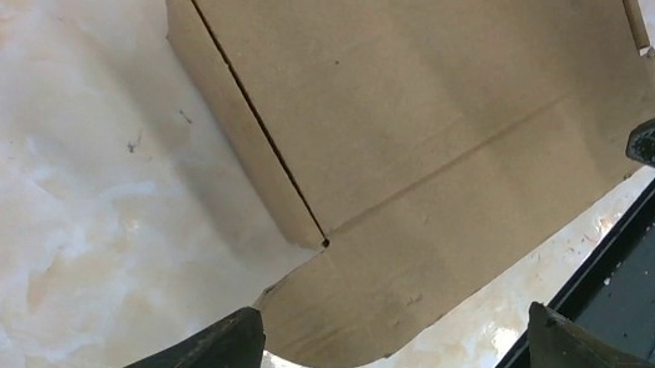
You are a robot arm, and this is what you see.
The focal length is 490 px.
Question: remaining TCP advance to the cardboard at (423, 112)?
(a) 162 millimeters
(b) 75 millimeters
Answer: b

Question: Is the cardboard at (423, 112) left or right of the robot hand?
(a) right
(b) left
Answer: a

